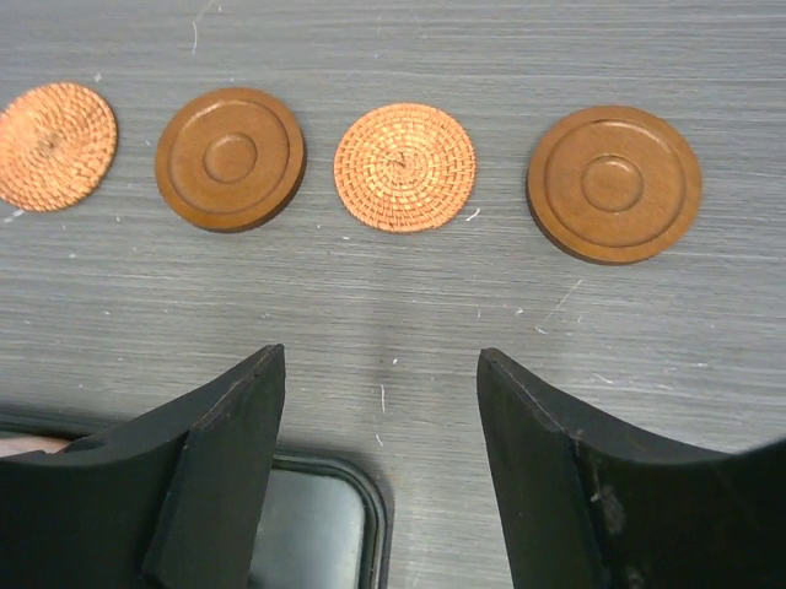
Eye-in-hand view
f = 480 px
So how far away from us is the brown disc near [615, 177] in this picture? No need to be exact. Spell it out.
thirty-two centimetres
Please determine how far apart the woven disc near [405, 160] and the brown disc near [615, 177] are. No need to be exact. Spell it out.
fourteen centimetres
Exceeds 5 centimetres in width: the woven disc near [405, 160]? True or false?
true
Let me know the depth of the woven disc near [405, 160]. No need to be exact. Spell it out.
thirty-three centimetres
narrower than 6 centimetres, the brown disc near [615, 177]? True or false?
false
